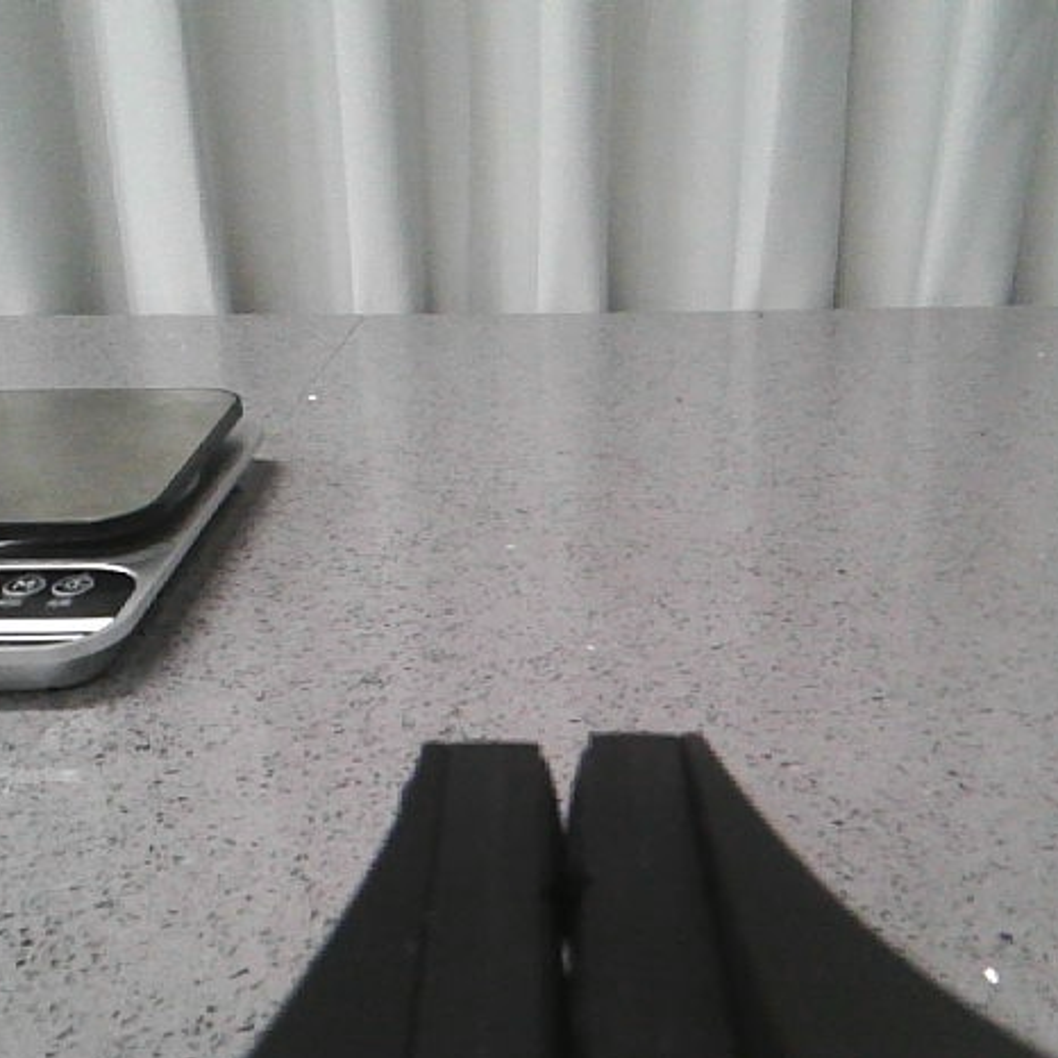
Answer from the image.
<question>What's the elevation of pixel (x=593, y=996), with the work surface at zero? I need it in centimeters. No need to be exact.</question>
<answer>11 cm</answer>
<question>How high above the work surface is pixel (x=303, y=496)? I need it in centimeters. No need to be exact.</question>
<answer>0 cm</answer>
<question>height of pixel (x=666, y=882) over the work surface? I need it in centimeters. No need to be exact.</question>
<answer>11 cm</answer>
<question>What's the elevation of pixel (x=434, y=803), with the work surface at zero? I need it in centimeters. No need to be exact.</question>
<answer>11 cm</answer>
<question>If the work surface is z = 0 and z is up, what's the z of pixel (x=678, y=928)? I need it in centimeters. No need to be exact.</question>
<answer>11 cm</answer>
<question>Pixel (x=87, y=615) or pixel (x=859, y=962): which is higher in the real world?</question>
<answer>pixel (x=859, y=962)</answer>
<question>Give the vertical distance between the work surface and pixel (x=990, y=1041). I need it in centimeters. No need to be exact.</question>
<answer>11 cm</answer>
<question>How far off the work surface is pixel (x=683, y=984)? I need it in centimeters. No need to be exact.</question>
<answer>11 cm</answer>
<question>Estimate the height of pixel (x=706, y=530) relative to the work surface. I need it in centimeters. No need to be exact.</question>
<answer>0 cm</answer>
